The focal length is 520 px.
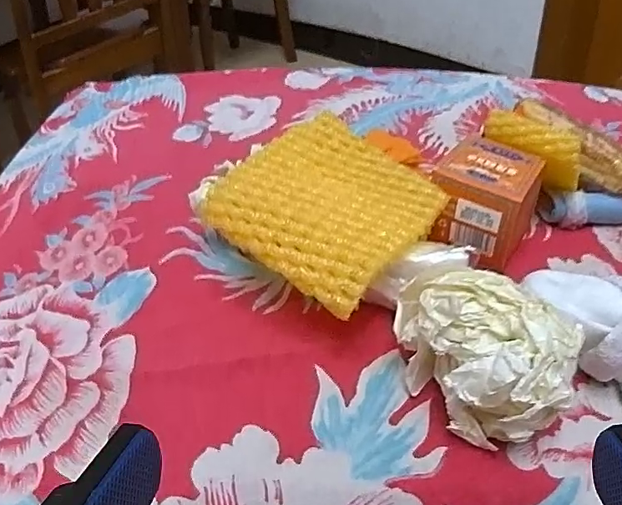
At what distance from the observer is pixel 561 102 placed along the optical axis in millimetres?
394

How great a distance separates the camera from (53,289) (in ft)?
0.819

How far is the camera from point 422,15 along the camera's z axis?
5.097ft

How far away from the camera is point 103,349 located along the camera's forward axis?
218 millimetres

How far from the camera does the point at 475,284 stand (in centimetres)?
16.8

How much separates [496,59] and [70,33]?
1.213 m

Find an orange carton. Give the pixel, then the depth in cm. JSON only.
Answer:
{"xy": [490, 198], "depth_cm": 21.8}

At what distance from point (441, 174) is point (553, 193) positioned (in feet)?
0.257

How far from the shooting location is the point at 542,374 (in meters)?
0.143

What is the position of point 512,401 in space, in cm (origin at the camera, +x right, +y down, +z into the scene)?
(6.1, 4.6, 14.4)

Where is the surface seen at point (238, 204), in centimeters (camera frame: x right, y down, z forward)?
(-2.9, -1.9, 20.2)

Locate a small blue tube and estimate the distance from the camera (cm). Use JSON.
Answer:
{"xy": [594, 210], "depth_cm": 25.6}

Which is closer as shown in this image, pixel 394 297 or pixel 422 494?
pixel 422 494

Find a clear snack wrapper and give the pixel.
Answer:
(615, 156)

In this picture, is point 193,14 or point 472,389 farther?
point 193,14

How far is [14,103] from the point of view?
48.50 inches

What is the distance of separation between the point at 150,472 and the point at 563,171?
236 millimetres

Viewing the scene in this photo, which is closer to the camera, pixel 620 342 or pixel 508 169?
pixel 620 342

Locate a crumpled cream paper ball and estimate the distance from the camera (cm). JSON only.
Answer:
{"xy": [498, 352], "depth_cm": 14.7}

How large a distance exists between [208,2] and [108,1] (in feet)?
1.887

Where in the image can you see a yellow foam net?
(323, 219)

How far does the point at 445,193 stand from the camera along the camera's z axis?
0.231 m
